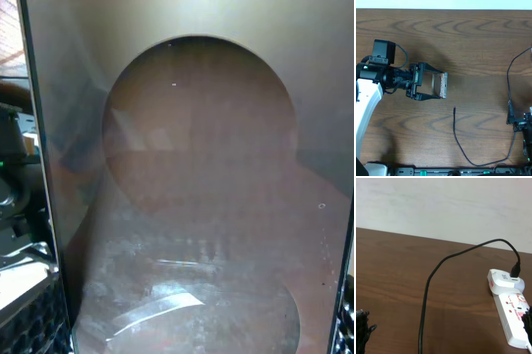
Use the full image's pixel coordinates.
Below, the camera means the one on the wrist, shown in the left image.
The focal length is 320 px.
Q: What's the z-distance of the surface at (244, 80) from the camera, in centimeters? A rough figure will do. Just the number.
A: 7
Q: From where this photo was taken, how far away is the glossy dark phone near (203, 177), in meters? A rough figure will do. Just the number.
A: 0.08
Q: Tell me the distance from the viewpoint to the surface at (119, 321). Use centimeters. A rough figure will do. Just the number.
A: 9
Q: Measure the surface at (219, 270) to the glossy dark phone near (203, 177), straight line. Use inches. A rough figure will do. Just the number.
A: 1
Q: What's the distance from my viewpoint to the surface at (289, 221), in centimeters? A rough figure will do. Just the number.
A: 8
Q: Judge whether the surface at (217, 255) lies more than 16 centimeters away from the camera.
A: No
